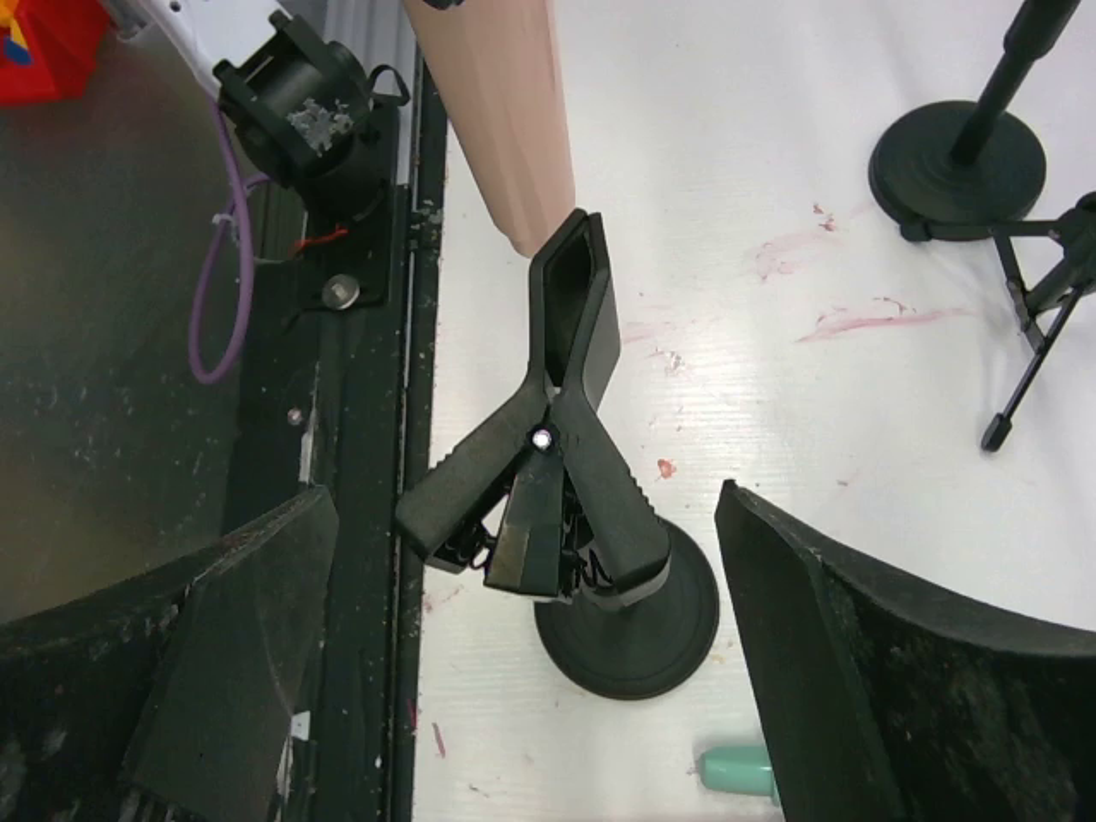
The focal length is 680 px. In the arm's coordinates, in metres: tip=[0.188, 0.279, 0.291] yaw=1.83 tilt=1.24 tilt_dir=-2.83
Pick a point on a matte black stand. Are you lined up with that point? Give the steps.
Matte black stand: pixel (542, 557)
Spot straight below the gripper: (525, 503)
Gap right in the image ≈ 0.007 m
Gap up in the image ≈ -0.015 m
Image right, in the arm's axes = (cos(yaw), sin(yaw)) = (cos(1.83), sin(1.83)) = (-0.256, 0.967)
Image up, in the arm's axes = (-sin(yaw), cos(yaw)) = (-0.967, -0.256)
Move = gap right × image right + gap up × image up = 0.007 × (-0.256, 0.967) + (-0.015) × (-0.967, -0.256) = (0.013, 0.011) m
New position = tip + move = (0.188, 0.279) + (0.013, 0.011) = (0.201, 0.290) m
Distance to move = √(0.013² + 0.011²) = 0.017 m
Lined up (within 0.02 m)? 0.017 < 0.02, so yes
